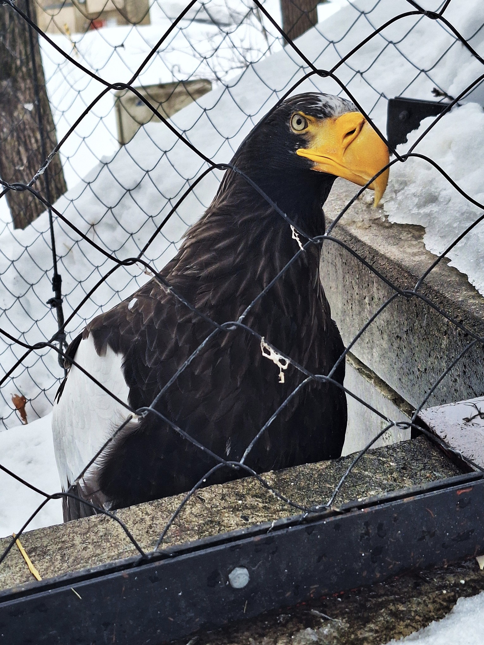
the yellow straw piece located at 27,560 width estimate (cm):
0.4
the yellow straw piece located at 27,560 len (cm):
4.2
depth reading for the yellow straw piece located at 27,560 (cm):
78.9
the steller's sea eagle located at 233,351 distance from viewpoint (cm):
99.1
